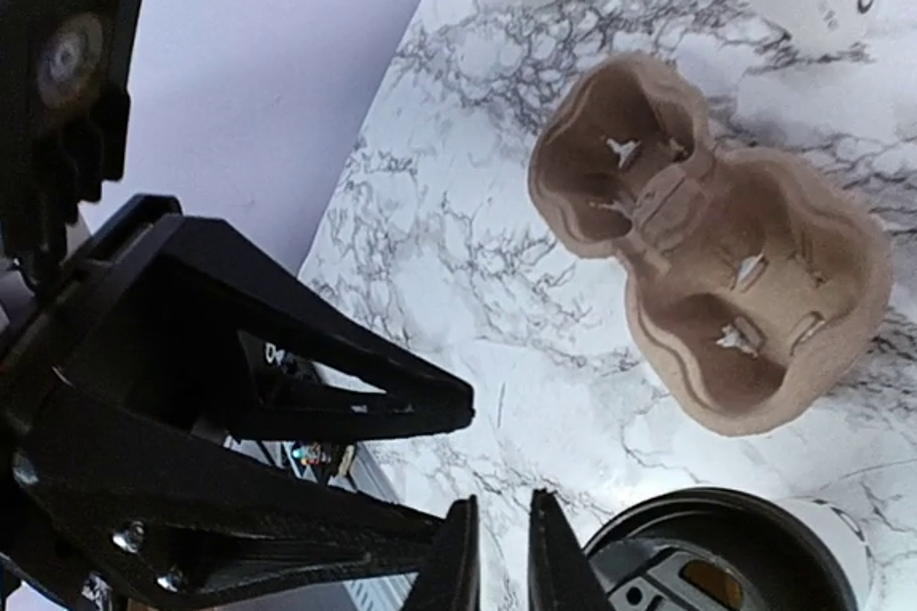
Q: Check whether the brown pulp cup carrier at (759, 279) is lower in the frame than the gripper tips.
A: No.
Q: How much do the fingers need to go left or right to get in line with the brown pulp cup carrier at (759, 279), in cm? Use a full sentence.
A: Lining my fingers up with the brown pulp cup carrier at (759, 279) takes a sideways move of 12.1 centimetres right.
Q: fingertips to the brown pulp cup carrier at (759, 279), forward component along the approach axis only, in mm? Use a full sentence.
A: Moving straight along its axis, the tool tip reaches the level of the brown pulp cup carrier at (759, 279) after 143 millimetres.
